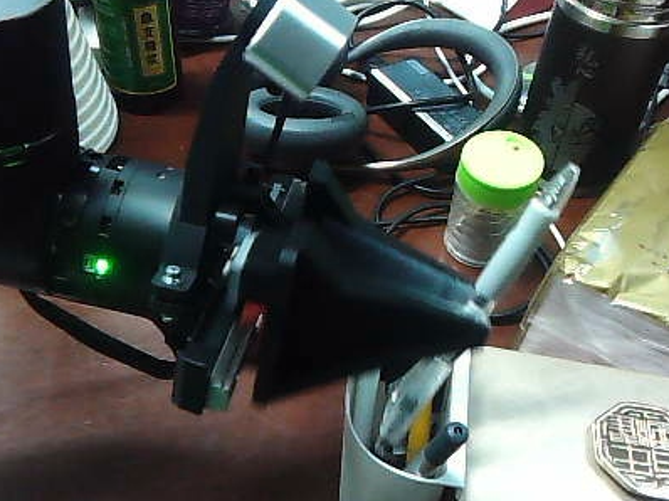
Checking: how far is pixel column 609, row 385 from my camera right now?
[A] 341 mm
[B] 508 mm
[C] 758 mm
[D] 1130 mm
A
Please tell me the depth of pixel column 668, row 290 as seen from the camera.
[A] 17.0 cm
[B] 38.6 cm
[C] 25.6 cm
B
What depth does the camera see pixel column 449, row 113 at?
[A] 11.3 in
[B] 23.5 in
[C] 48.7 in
B
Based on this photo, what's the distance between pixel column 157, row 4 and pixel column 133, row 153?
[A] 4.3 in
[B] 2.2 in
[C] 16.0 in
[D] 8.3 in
A
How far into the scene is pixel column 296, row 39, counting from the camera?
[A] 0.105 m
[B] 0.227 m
B
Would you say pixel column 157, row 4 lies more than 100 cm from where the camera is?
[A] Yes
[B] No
B
